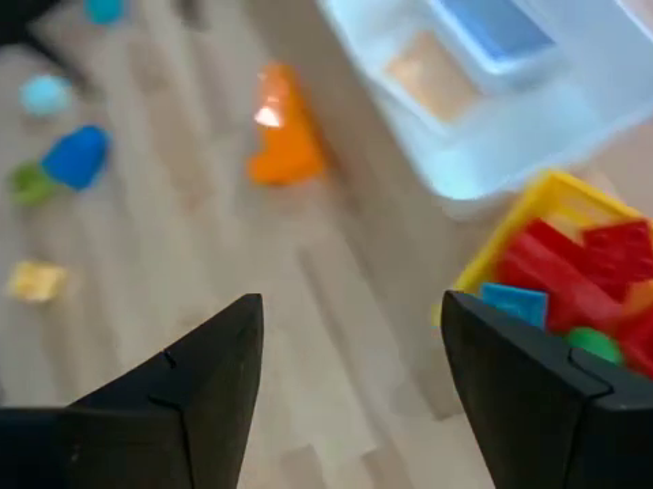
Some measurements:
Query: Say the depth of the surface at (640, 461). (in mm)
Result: 51mm.
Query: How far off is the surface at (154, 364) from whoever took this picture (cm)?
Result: 6.9cm.
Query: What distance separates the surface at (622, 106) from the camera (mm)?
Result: 273mm.
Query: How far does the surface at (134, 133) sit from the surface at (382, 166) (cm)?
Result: 25.1cm.
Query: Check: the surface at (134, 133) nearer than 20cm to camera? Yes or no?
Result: No.
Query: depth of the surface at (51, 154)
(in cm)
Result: 40.6cm.
